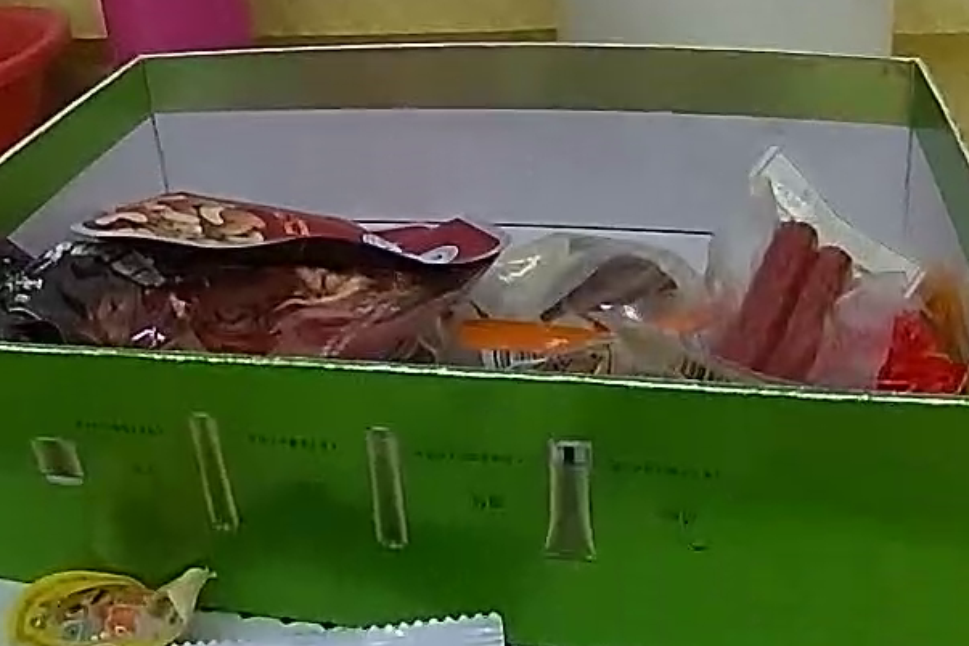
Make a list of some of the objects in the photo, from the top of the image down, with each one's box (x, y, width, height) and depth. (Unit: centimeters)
packaged snack: [704, 148, 220, 241]; 26.1 cm
packaged snack: [77, 191, 424, 81]; 30.6 cm
packaged snack: [469, 233, 232, 90]; 31.0 cm
packaged snack: [3, 244, 190, 105]; 29.5 cm
packaged snack: [175, 260, 280, 100]; 27.7 cm
packaged snack: [444, 317, 170, 57]; 26.3 cm

